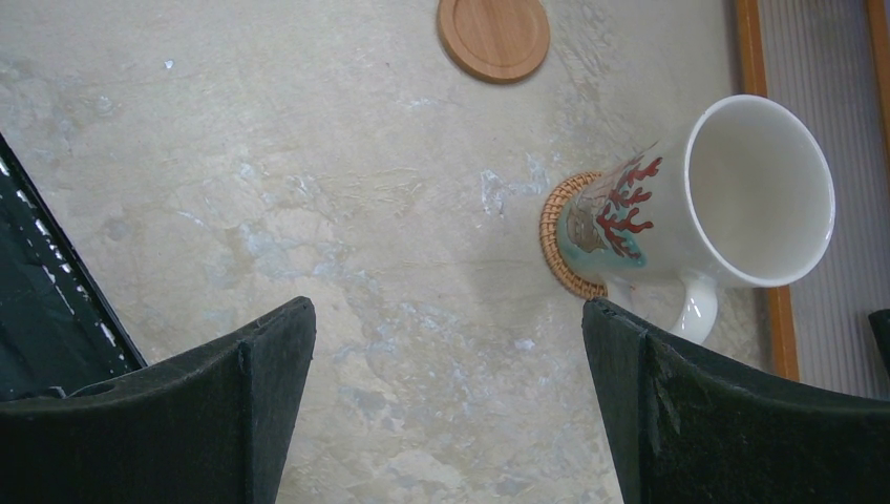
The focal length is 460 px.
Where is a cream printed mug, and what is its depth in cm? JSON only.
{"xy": [756, 189], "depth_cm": 25.6}
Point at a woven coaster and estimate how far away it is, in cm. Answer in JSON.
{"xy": [549, 233], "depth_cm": 33.6}
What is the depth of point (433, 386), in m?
0.305
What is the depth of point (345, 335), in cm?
29.4
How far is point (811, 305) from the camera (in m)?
0.397
